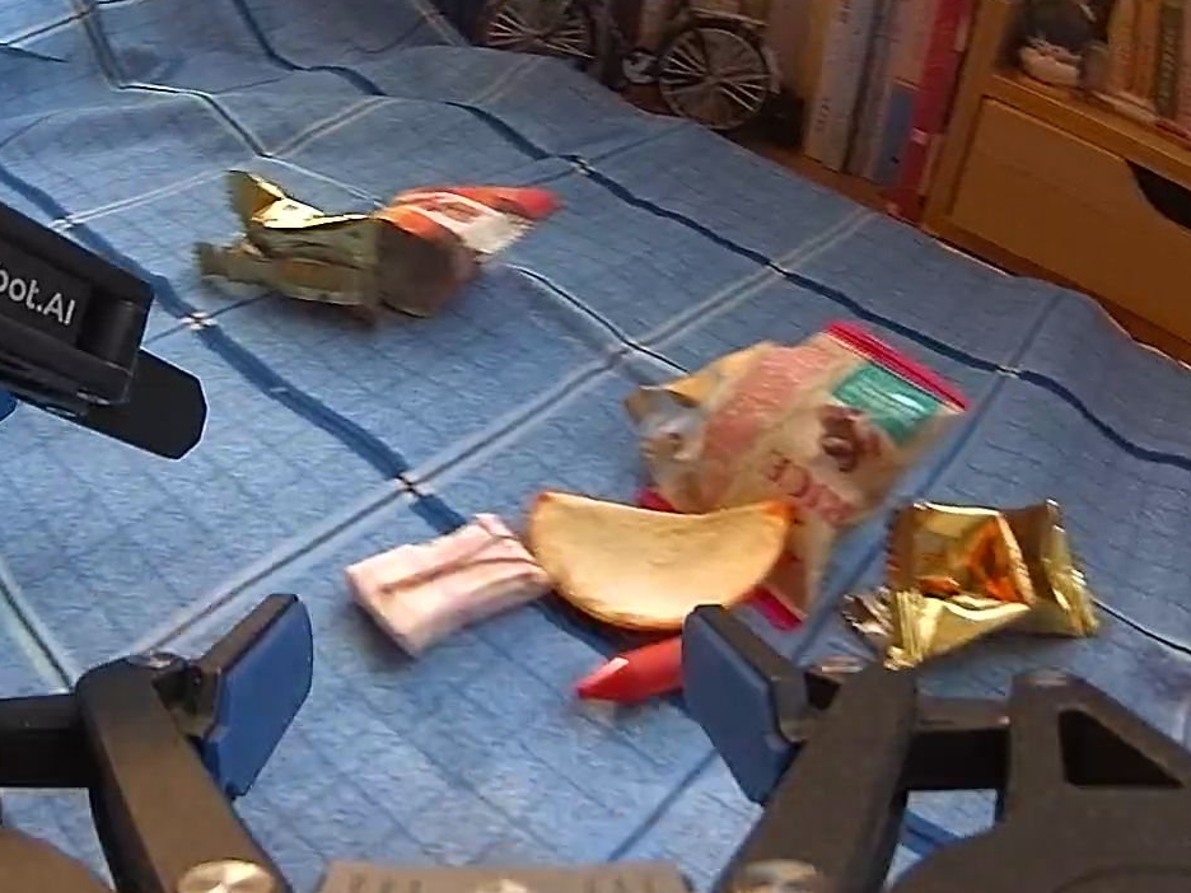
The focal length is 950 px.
Q1. To push the gold foil wrapper away from the small pink-white packet located at (445, 581), which side of the gold foil wrapper does my hand go on, right or left, from the camera's view?
A1. left

Q2. If x runs from the photo's left edge rightward, is the gold foil wrapper's x minus the small pink-white packet located at (445, 581)'s x positive?
A2. yes

